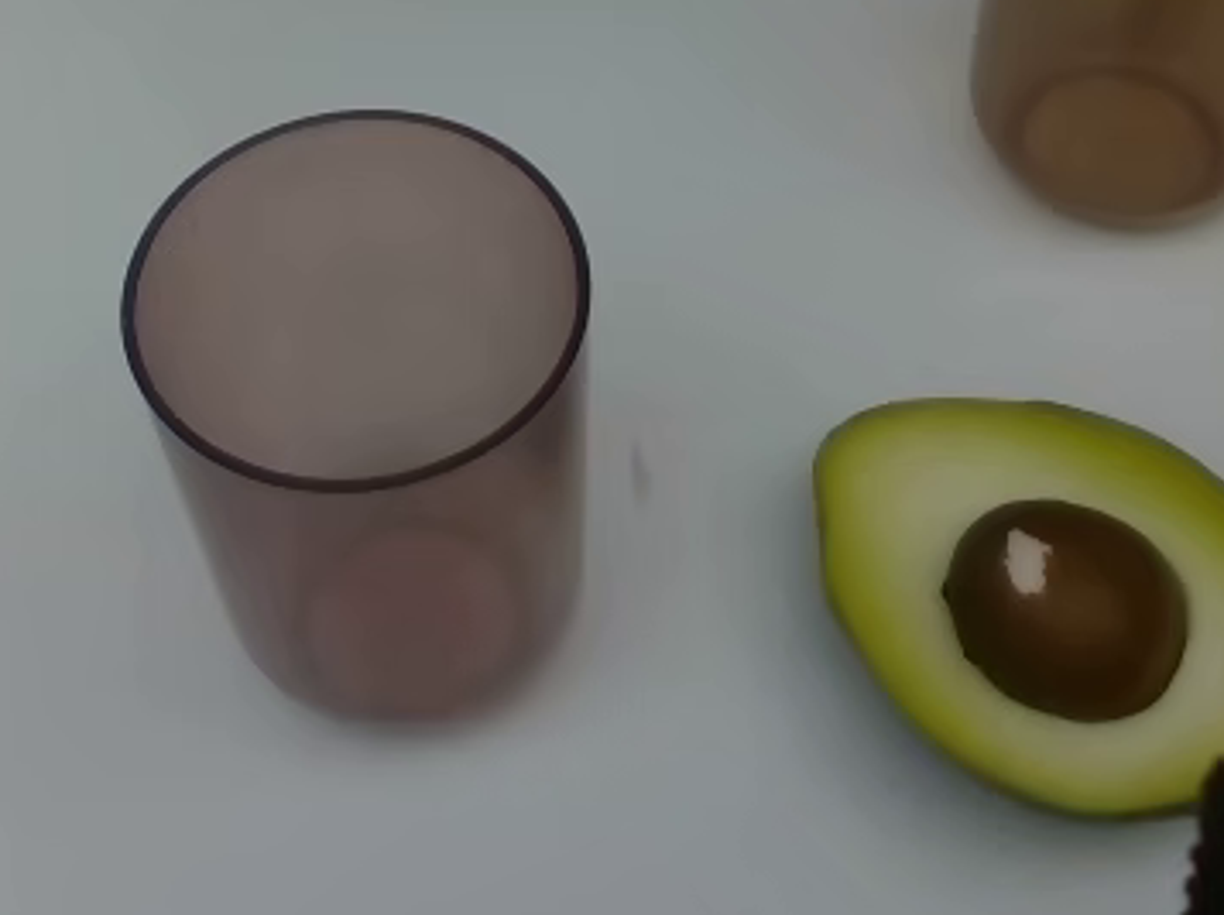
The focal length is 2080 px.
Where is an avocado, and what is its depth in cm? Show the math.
Position in the image: (1071, 601)
Opposite edges: (1069, 409), (1069, 810)
Apparent size = 810 − 409 = 401 px
Actual size ≈ 7.2 cm
Depth = focal length × actual size ÷ apparent size = 2080 × 7.2 ÷ 401 = 37.3 cm
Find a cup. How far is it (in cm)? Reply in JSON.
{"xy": [354, 412], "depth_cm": 39.5}
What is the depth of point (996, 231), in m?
0.441
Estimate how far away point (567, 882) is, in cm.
36.5
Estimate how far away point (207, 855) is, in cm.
37.2
